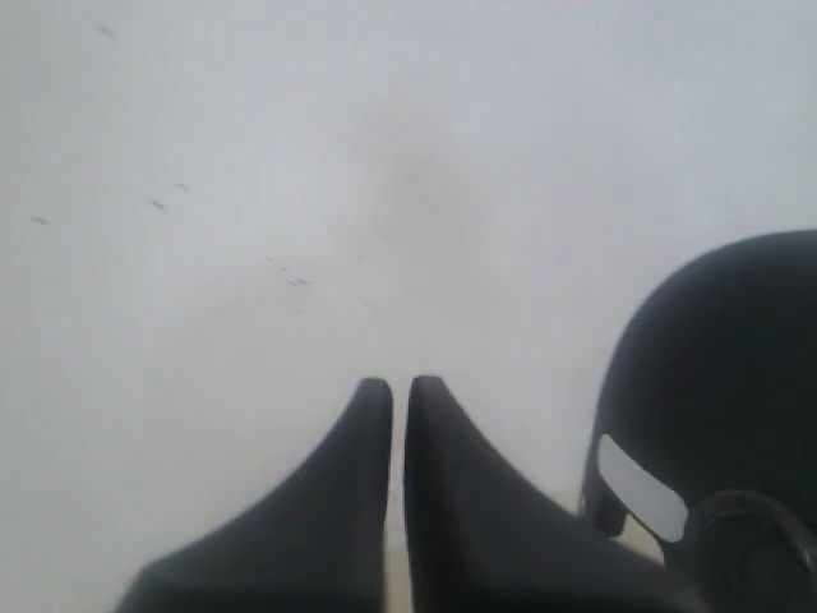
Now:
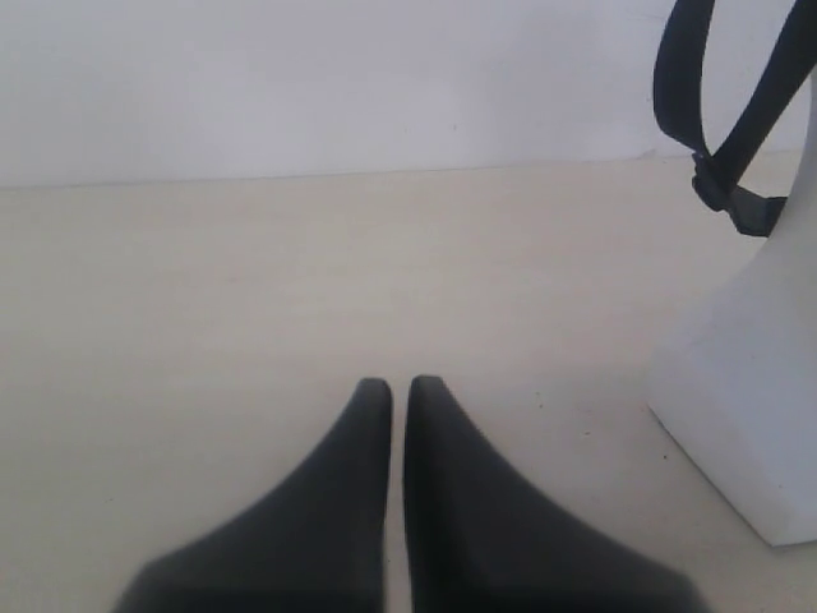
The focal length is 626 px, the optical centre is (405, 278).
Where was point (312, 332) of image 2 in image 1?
out of view
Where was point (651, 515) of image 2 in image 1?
out of view
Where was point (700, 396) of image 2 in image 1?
out of view
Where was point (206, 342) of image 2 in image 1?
out of view
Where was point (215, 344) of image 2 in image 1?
out of view
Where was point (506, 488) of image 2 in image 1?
on the gripper
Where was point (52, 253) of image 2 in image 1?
out of view
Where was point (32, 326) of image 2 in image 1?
out of view
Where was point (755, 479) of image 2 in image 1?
out of view
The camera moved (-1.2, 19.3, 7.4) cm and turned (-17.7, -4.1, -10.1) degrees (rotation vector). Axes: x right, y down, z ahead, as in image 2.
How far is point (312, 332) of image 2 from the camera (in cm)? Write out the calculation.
In image 1: out of view, so can't triangulate
Estimated depth: about 34.5 cm
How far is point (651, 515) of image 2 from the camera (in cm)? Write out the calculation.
In image 1: out of view, so can't triangulate
Estimated depth: about 23.7 cm
